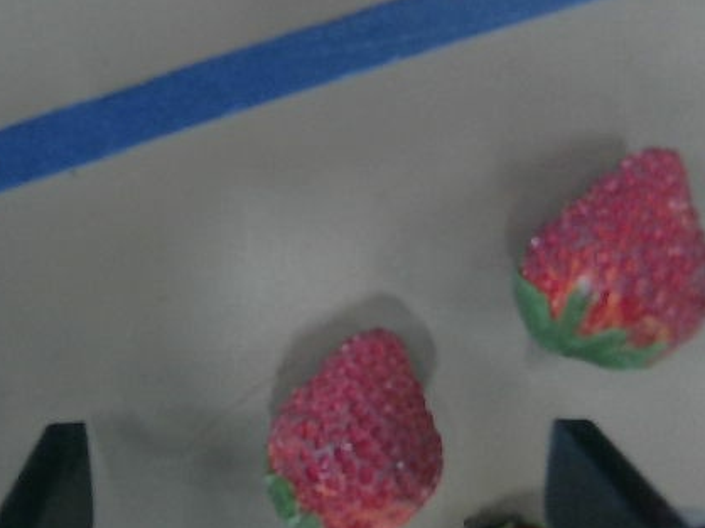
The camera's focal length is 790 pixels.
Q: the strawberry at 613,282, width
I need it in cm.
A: 3.3 cm.
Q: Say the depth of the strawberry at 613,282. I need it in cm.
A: 12.6 cm.
